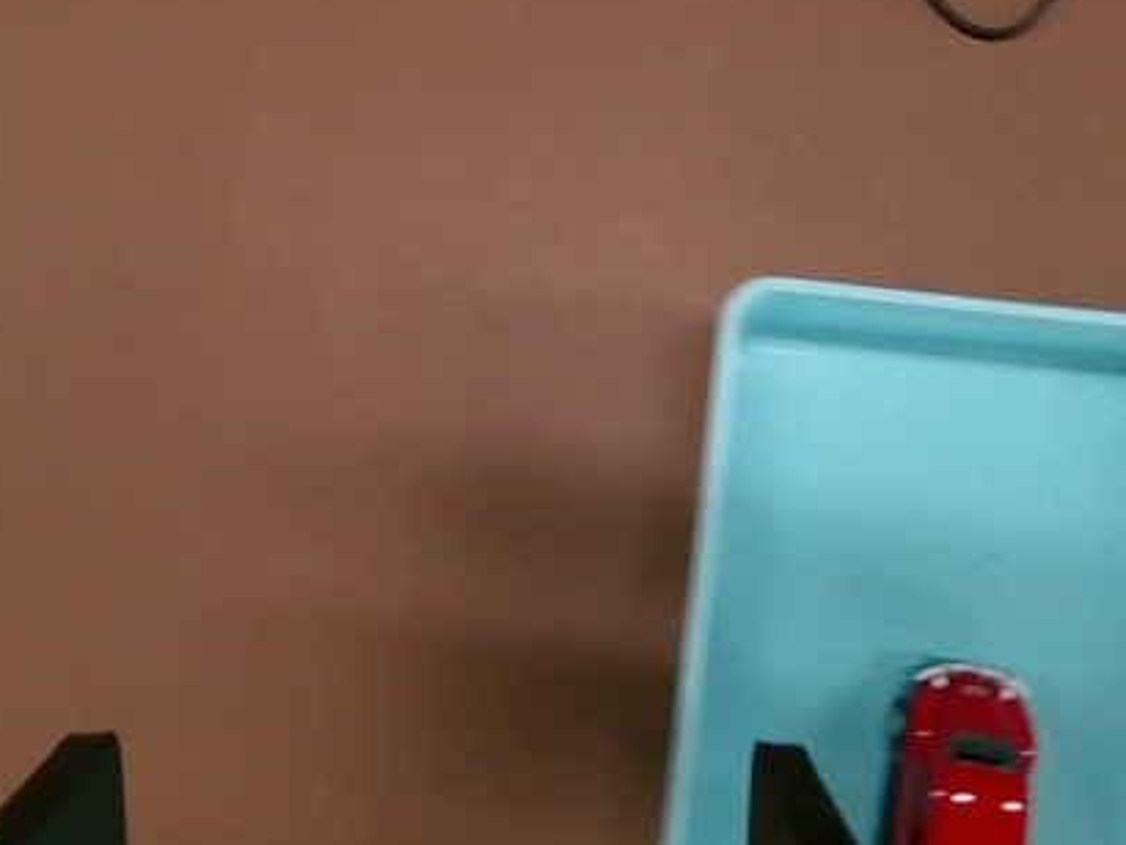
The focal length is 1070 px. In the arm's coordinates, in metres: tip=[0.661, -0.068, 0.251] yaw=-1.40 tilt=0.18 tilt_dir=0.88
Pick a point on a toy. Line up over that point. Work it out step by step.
Toy: pixel (962, 780)
Where the gripper would land: (561, 548)
Offset right in the picture: about 0.139 m
Offset up in the picture: about -0.074 m
Picture right, in the arm's axes = (cos(yaw), sin(yaw)) = (cos(-1.40), sin(-1.40)) = (0.170, -0.985)
Picture up, in the arm's axes = (-sin(yaw), cos(yaw)) = (0.985, 0.170)
Move = offset right * picture right + offset up * picture up = 0.139 * (0.170, -0.985) + (-0.074) * (0.985, 0.170) = (-0.049, -0.149) m
New position = tip + move = (0.661, -0.068) + (-0.049, -0.149) = (0.612, -0.217) m
Length of the move = sqrt((-0.049)^2 + (-0.149)^2) = 0.157 m
Lined up before moving (within 0.02 m)? 0.157 >= 0.02, so no
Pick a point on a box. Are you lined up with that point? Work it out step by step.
Box: pixel (1003, 461)
Where the gripper would land: (561, 548)
Offset right in the picture: about 0.166 m
Offset up in the picture: about 0.032 m
Picture right, in the arm's axes = (cos(yaw), sin(yaw)) = (cos(-1.40), sin(-1.40)) = (0.170, -0.985)
Picture up, in the arm's axes = (-sin(yaw), cos(yaw)) = (0.985, 0.170)
Move = offset right * picture right + offset up * picture up = 0.166 * (0.170, -0.985) + 0.032 * (0.985, 0.170) = (0.060, -0.158) m
New position = tip + move = (0.661, -0.068) + (0.060, -0.158) = (0.721, -0.226) m
Length of the move = sqrt(0.060^2 + (-0.158)^2) = 0.169 m
Lined up (within 0.02 m)? 0.169 >= 0.02, so no
